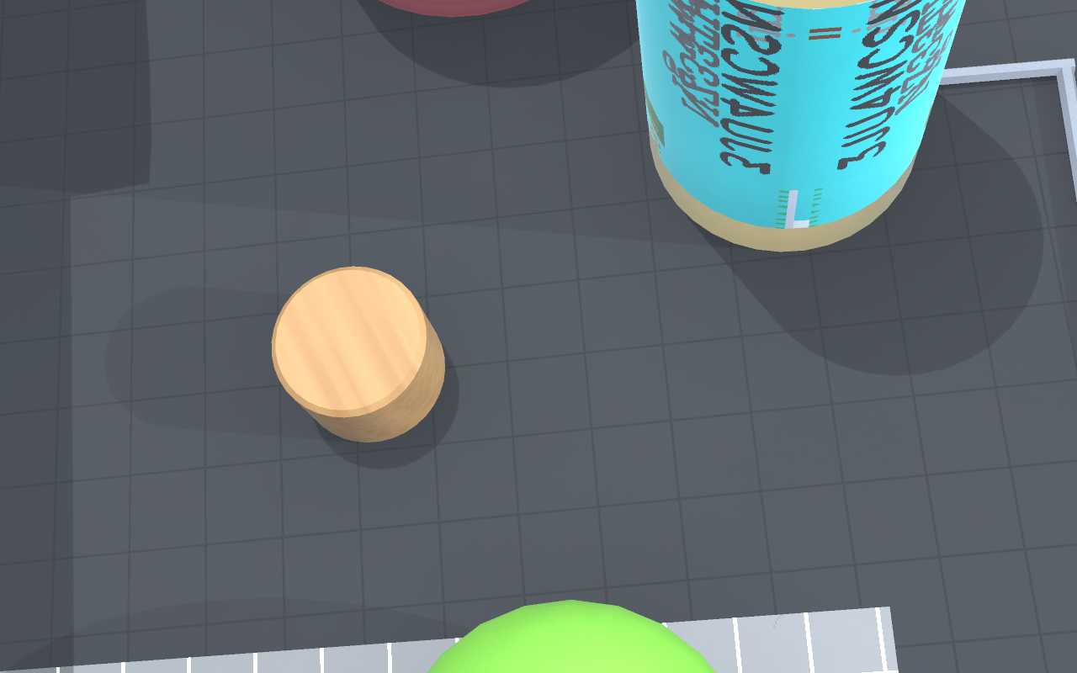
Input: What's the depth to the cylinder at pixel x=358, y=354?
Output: 0.322 m
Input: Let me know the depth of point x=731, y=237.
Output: 0.345 m
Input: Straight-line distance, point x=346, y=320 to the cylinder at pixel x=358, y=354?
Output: 0.009 m
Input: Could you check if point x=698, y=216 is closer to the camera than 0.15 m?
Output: no
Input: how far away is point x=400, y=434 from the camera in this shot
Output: 0.341 m
